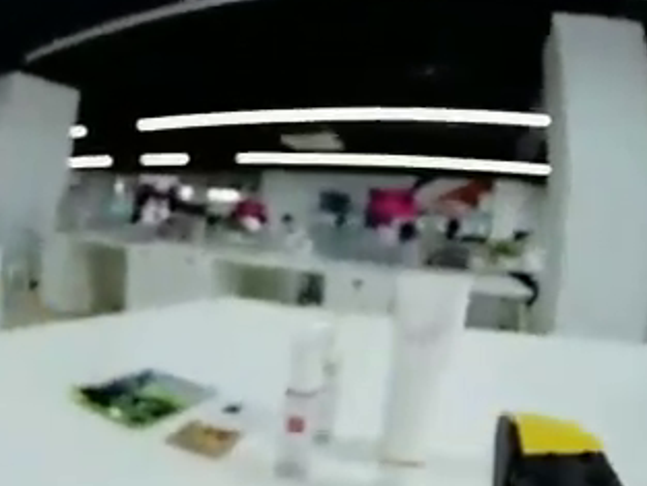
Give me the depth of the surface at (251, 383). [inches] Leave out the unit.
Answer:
23.1
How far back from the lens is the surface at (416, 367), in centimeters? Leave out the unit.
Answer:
32.6
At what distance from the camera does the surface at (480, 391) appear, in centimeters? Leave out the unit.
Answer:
62.2
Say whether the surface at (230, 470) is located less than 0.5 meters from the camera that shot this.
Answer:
yes
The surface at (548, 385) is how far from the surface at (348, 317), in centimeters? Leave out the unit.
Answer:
62.8
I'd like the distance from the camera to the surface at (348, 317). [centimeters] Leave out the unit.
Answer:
118.7
